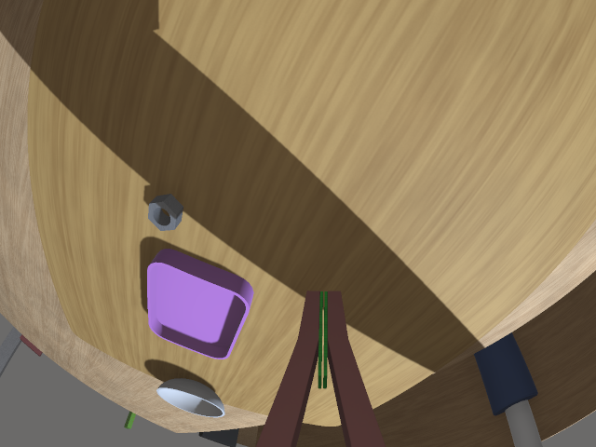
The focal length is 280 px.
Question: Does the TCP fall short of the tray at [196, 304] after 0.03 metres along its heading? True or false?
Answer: true

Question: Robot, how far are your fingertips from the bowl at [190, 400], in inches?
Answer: 13 inches

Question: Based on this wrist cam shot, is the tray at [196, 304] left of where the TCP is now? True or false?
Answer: true

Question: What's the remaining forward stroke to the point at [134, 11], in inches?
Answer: 2 inches

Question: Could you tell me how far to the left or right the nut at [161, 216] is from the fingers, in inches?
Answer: 4 inches left

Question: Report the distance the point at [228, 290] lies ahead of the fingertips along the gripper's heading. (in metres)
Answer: 0.03 metres

